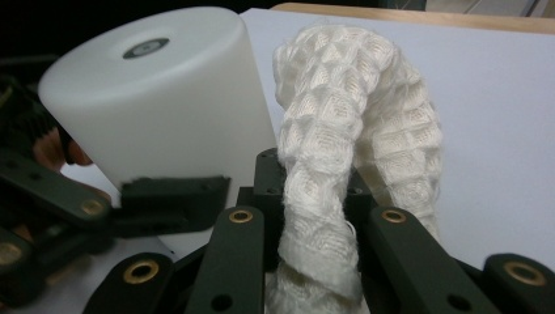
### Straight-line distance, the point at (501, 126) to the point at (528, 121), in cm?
2 centimetres.

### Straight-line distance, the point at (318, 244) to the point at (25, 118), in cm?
13 centimetres.

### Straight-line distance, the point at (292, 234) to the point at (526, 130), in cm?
22 centimetres.

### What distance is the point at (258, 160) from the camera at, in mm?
96 millimetres.

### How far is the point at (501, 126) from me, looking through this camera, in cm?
20 centimetres.

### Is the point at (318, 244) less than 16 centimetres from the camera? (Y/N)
Y.

